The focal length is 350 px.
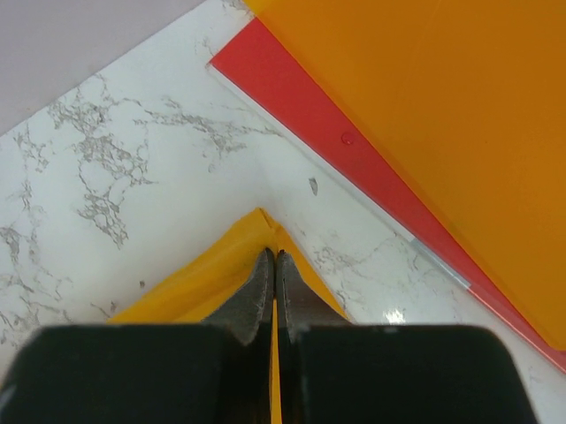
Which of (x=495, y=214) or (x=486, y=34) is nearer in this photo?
(x=495, y=214)

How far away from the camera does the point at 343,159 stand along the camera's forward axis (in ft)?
0.740

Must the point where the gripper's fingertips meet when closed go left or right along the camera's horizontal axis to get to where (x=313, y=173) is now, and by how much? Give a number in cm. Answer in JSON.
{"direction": "right", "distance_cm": 2.5}

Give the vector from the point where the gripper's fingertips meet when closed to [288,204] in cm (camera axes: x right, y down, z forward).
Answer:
(0.7, -2.7, 9.4)

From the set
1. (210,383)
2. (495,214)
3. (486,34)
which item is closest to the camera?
(210,383)

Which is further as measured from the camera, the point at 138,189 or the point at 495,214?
the point at 138,189

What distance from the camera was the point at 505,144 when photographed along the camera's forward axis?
21.2 centimetres

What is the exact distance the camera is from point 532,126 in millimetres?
211

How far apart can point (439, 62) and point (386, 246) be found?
0.128m

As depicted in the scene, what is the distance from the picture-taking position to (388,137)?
0.223 metres

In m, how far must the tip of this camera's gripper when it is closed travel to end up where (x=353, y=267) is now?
0.098

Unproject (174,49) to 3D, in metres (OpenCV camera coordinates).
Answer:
(-0.085, -0.130, 0.274)

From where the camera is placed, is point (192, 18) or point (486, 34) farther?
point (192, 18)

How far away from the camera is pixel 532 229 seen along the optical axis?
20.1 centimetres

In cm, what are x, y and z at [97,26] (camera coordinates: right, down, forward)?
(-13.3, -13.6, 24.8)

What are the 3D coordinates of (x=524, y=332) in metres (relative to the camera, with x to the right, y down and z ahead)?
(0.139, 0.068, 0.195)

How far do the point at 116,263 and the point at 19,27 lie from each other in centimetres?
16.8

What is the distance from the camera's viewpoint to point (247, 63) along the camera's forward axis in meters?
0.247

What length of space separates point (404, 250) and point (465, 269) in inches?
1.50

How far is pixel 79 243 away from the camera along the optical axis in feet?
0.858

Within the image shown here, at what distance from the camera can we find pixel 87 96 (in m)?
0.279

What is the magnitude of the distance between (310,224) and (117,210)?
0.482 feet

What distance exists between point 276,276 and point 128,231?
179 millimetres

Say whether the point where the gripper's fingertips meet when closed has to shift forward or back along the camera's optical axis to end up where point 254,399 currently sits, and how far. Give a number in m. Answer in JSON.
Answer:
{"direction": "back", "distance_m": 0.090}

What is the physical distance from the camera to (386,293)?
0.742 ft

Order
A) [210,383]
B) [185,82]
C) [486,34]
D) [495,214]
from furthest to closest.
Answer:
[185,82]
[486,34]
[495,214]
[210,383]
